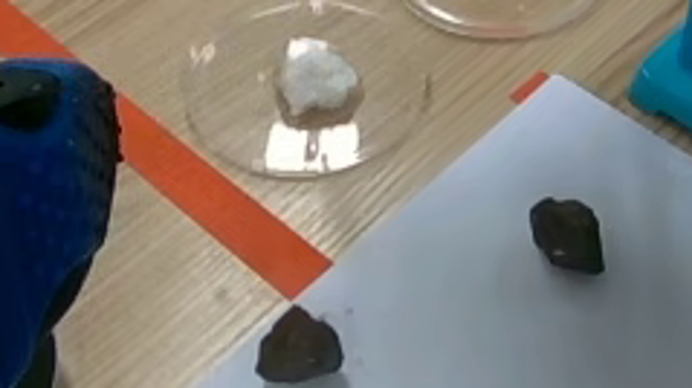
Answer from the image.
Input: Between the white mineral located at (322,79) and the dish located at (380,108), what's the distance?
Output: ~2.4 cm
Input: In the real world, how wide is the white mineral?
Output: ~3.1 cm
